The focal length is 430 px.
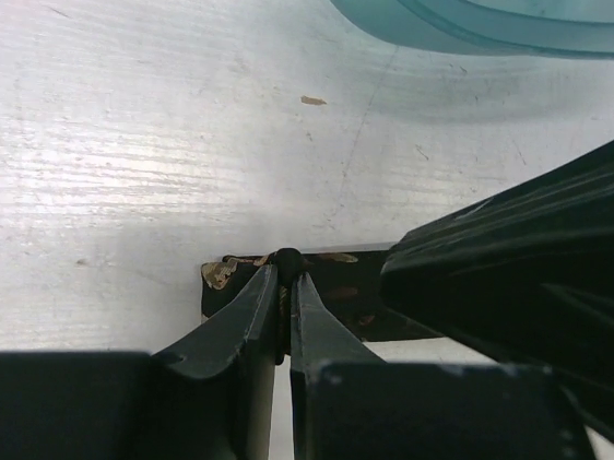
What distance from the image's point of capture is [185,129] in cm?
18.4

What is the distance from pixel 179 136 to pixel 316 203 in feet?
0.225

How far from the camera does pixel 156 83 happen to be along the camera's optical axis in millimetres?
180

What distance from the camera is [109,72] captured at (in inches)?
6.83

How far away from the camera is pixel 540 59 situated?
0.824 feet

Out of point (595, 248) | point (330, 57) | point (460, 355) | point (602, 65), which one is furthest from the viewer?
point (602, 65)

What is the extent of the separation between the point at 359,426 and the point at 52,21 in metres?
0.196

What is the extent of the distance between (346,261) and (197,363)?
139mm

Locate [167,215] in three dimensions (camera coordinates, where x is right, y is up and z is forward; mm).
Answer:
(-59, 6, 182)

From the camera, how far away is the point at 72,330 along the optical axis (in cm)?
17.0

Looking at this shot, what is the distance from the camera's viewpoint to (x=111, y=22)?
0.174m

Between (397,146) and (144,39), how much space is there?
127mm

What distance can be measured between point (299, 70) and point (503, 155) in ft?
0.411

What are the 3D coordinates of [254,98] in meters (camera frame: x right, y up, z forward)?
(-0.024, 0.059, 0.194)

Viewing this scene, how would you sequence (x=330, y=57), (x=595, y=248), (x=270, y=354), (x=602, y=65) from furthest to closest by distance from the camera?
1. (x=602, y=65)
2. (x=330, y=57)
3. (x=270, y=354)
4. (x=595, y=248)

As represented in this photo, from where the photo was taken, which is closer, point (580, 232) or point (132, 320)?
point (580, 232)

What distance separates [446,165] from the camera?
22.9cm

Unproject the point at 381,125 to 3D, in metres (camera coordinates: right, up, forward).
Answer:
(0.038, 0.053, 0.216)

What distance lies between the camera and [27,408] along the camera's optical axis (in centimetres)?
3.1

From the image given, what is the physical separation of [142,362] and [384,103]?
0.204 meters

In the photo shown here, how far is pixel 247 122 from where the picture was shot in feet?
0.634

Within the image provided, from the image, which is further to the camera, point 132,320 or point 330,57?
point 330,57

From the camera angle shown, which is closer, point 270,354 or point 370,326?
point 270,354
